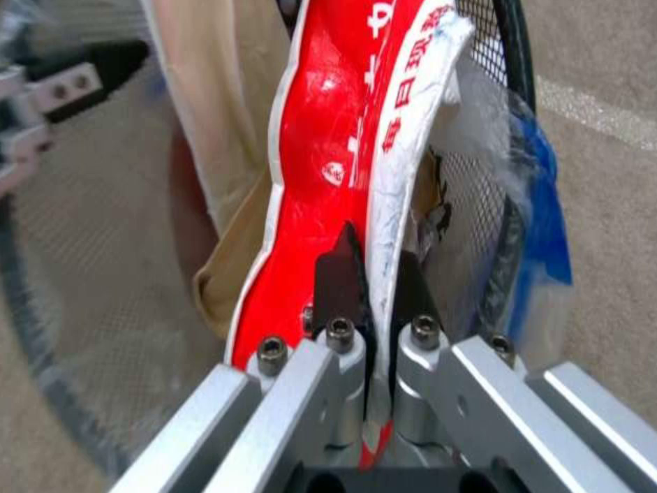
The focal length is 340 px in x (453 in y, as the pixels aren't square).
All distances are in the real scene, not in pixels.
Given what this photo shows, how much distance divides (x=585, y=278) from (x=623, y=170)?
0.14m

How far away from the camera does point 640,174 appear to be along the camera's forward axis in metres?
0.48

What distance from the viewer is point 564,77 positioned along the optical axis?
1.800ft

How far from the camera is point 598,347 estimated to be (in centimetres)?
43.0

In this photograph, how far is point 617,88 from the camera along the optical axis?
52.1 centimetres

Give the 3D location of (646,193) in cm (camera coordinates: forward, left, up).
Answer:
(46.8, -44.2, 5.5)

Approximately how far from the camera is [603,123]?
51.1cm

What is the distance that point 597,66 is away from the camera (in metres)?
0.54

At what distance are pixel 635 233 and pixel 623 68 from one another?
21.3 cm

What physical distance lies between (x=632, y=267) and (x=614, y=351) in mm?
92

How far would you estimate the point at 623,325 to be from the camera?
1.412 feet

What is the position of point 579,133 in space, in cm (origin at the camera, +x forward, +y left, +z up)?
(51.6, -38.6, 13.0)

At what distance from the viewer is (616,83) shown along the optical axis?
0.52 meters

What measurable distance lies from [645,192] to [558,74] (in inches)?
7.41

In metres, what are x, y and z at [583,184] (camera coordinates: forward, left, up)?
(0.493, -0.374, 0.069)

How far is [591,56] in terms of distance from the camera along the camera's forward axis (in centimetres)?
54.7
